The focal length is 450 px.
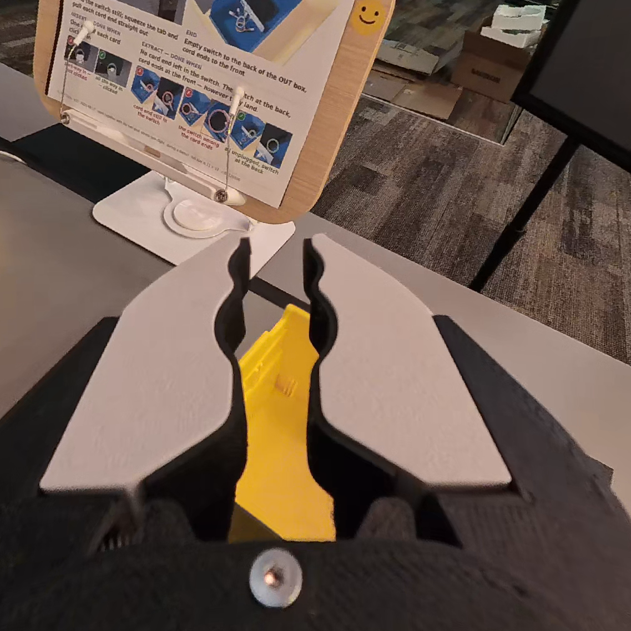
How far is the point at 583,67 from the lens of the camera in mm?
695

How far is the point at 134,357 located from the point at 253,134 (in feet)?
1.092

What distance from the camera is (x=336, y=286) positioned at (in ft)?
0.345

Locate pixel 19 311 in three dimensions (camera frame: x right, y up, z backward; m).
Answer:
(-0.299, 0.007, -0.426)

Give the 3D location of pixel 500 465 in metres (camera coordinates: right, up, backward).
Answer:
(0.027, -0.021, -0.072)

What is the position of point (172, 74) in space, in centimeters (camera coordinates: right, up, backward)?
(-13.2, 22.1, -37.4)

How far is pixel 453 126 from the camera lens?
103.60 inches

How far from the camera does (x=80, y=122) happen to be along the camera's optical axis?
0.402m

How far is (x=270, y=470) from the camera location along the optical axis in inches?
15.26

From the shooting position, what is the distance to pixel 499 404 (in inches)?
3.18

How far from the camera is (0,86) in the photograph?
0.666 meters

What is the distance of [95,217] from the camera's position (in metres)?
0.522

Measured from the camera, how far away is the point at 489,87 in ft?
9.797
